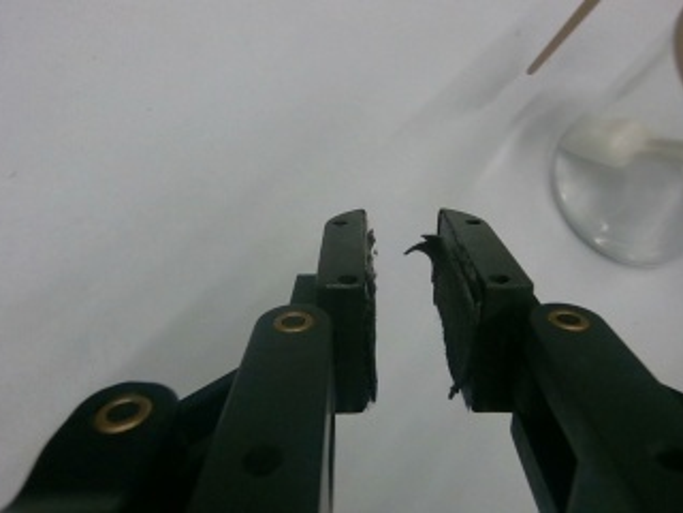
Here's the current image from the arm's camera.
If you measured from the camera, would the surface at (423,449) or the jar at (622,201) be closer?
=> The surface at (423,449), I think.
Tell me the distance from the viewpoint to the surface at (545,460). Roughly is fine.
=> I'd say 7cm.
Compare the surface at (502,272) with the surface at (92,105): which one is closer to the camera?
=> Closer: the surface at (502,272)
